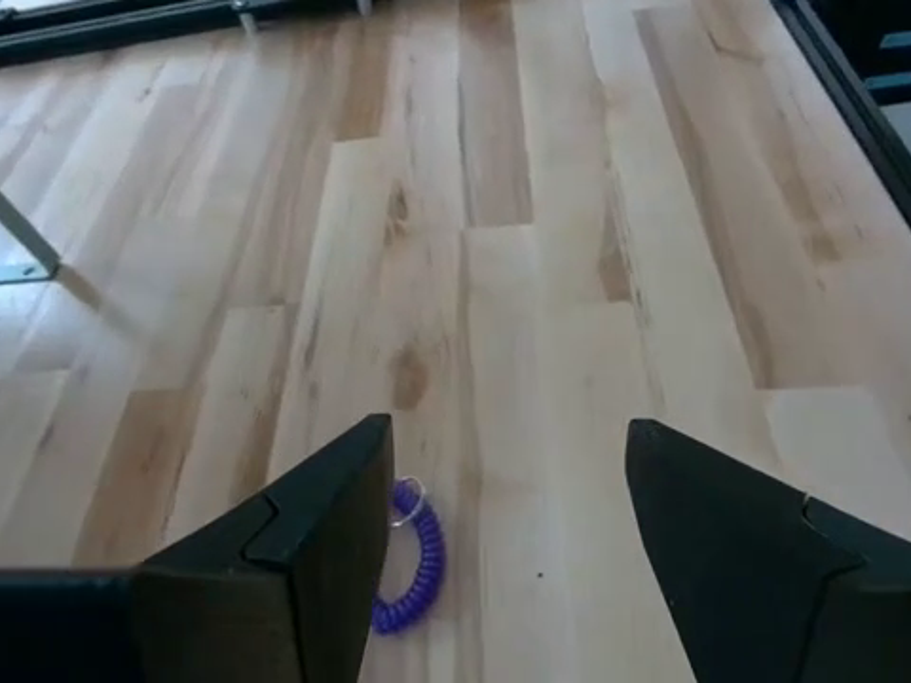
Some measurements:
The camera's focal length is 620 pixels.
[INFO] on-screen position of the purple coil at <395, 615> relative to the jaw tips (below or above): Below.
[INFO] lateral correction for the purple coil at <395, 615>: Left.
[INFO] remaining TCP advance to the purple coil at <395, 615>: 8.6cm.
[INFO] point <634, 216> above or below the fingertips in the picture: Above.
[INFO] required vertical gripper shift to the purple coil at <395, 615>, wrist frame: Down by 11.9cm.
